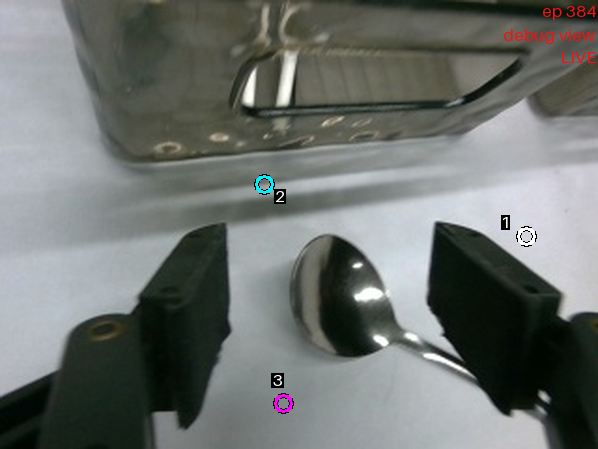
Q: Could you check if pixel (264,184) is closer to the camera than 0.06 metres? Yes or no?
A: No
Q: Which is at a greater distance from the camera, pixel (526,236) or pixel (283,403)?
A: Pixel (526,236)
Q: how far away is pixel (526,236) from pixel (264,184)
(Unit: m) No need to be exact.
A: ~0.12 metres
